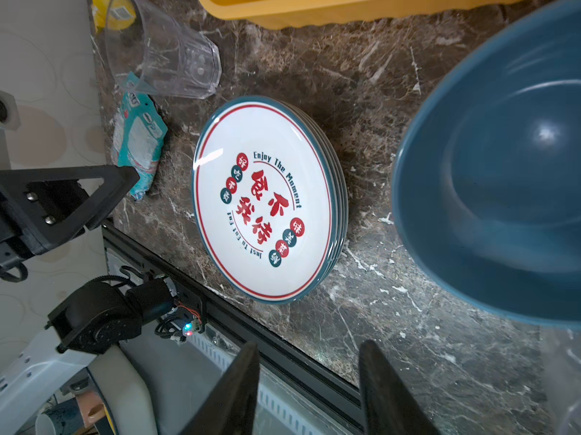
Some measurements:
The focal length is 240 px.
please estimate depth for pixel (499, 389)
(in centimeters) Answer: The z-distance from the camera to pixel (499, 389) is 18.4 centimeters.
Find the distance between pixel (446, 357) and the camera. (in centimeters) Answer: Looking through the camera, pixel (446, 357) is about 20.5 centimeters away.
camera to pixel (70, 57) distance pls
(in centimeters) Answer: In this image, the depth of pixel (70, 57) is roughly 52.7 centimeters.
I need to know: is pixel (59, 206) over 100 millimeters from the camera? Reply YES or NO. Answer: YES.
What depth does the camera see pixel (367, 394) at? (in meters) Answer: Pixel (367, 394) has a depth from the camera of 0.080 meters.
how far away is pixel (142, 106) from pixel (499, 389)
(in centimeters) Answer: The vector from pixel (499, 389) to pixel (142, 106) has a length of 54.7 centimeters.
